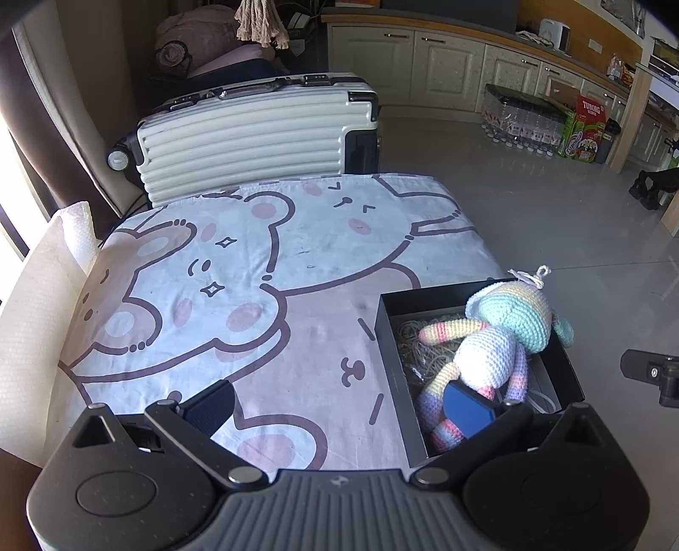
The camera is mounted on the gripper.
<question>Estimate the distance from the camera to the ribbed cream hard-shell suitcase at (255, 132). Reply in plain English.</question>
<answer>Roughly 491 mm from the viewpoint.</answer>
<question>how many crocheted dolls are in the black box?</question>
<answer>one</answer>
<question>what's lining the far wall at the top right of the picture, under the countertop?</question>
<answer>kitchen cabinets</answer>
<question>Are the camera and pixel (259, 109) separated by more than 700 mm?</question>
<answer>No</answer>
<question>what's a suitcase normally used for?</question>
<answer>It's used to carry clothes and belongings when travelling.</answer>
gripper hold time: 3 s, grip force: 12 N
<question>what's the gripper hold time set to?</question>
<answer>3 s</answer>
